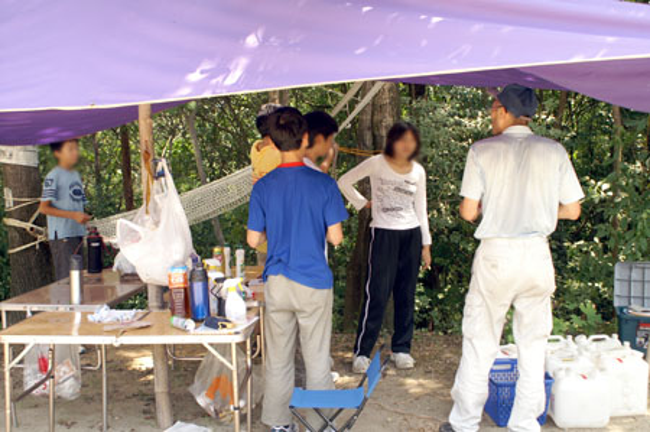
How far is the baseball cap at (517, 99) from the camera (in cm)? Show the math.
Edges: (497, 100), (538, 100)
Physical span across the view ≈ 20.9 cm
Span in the image = 538 - 497 = 41 px
Focal length ≈ 760 px
Distance from the camera = focal length × physical span / span in the image = 760 × 20.9 / 41 = 387.4 cm
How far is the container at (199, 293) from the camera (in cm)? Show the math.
Edges: (197, 258), (200, 321)
Physical span across the view ≈ 31.3 cm
Span in the image = √((200 - 197)² + (321 - 258)²) = 63 px
Distance from the camera = focal length × physical span / span in the image = 760 × 31.3 / 63 = 377.6 cm
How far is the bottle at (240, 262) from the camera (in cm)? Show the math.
Edges: (239, 248), (239, 277)
Physical span across the view ≈ 18.7 cm
Span in the image = 277 - 248 = 29 px
Distance from the camera = focal length × physical span / span in the image = 760 × 18.7 / 29 = 490.1 cm
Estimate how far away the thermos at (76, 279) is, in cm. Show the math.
Edges: (76, 254), (75, 305)
Physical span across the view ≈ 27.9 cm
Span in the image = √((76 - 75)² + (305 - 254)²) = 51 px
Distance from the camera = focal length × physical span / span in the image = 760 × 27.9 / 51 = 415.8 cm
